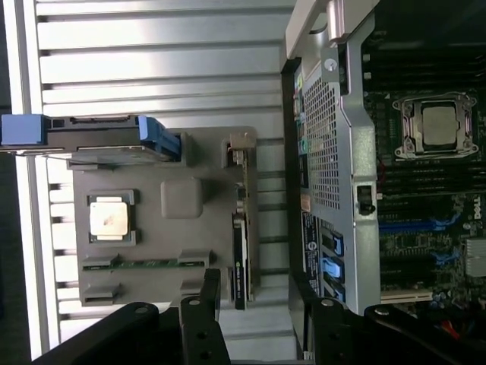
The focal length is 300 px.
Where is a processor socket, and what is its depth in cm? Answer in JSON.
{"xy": [437, 125], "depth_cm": 34.4}
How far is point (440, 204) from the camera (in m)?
0.353
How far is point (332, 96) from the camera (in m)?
0.226
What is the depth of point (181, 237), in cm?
35.9
